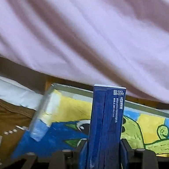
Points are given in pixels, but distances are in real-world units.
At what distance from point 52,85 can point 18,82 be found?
0.098m

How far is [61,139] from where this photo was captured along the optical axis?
0.943 feet

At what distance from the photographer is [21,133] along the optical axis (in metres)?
0.280

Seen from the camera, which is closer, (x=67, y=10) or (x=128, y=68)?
(x=67, y=10)

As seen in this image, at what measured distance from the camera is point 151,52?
353mm

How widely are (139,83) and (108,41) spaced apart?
11.7 cm

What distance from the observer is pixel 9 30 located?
0.282 m

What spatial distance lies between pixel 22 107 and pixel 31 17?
0.584 ft

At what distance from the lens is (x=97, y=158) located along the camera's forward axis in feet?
0.399

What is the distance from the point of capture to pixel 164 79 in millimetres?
369

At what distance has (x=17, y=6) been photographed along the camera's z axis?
0.885ft

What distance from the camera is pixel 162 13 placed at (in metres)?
0.322

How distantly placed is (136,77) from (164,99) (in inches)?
4.29

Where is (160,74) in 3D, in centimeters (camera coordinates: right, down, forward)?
(17.9, -2.8, 36.3)

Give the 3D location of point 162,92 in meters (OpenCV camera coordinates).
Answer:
(0.192, 0.017, 0.374)

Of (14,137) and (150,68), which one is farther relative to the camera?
(150,68)

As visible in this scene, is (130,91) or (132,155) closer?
(132,155)
